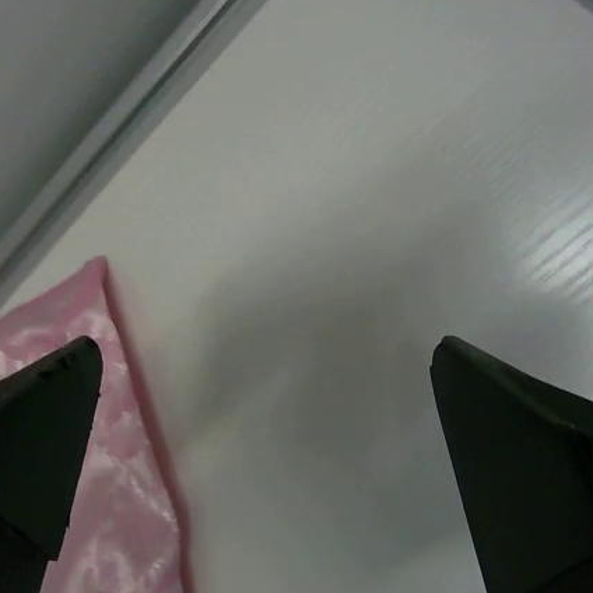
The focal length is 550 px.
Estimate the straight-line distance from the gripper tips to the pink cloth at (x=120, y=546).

143 millimeters

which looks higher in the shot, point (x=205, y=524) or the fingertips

the fingertips

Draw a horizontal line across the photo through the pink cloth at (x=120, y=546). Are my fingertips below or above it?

above

